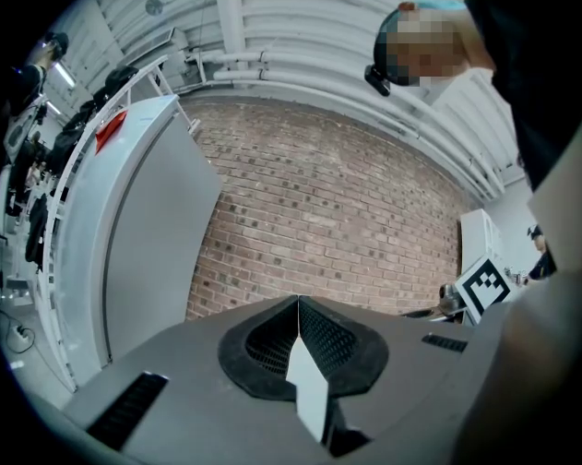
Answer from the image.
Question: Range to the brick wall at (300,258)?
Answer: 30.0 in

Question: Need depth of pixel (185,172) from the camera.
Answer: 16.8 in

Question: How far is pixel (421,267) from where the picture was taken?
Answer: 31.1 in

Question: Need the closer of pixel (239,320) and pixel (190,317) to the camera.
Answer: pixel (239,320)

